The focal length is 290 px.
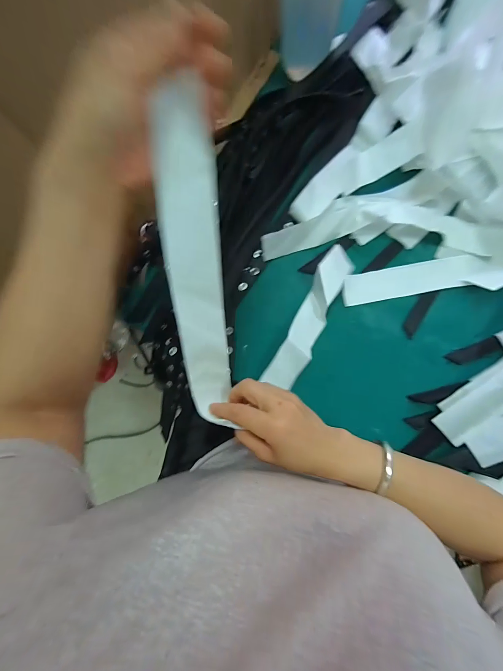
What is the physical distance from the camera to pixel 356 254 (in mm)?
444

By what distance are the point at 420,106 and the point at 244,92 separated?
27.9cm

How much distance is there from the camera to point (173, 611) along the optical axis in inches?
6.62

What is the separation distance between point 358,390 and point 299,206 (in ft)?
0.927

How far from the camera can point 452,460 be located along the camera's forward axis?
0.381 metres

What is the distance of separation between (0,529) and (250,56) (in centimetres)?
66.6

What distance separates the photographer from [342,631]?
6.69 inches

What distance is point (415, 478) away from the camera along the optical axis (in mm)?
314

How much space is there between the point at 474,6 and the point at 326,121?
26.8 centimetres

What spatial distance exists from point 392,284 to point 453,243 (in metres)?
0.106

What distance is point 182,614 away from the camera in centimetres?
16.7

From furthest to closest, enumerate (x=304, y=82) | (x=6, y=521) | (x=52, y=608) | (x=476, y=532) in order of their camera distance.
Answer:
(x=304, y=82) → (x=476, y=532) → (x=6, y=521) → (x=52, y=608)

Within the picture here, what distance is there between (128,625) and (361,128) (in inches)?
23.90

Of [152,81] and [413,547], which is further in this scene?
[413,547]

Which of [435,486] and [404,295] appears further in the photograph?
[404,295]

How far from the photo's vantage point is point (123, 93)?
0.188m

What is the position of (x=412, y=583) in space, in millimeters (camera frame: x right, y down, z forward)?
(110, 169, 200)

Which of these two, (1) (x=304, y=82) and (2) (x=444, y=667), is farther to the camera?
(1) (x=304, y=82)

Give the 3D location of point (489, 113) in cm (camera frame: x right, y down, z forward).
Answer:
(34.6, -32.2, 42.6)

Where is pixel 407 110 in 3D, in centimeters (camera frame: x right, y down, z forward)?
(22.0, -31.8, 41.5)

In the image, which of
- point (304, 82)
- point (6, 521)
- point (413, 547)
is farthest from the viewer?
point (304, 82)

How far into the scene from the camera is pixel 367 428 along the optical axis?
0.410m

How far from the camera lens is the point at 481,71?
0.431 meters
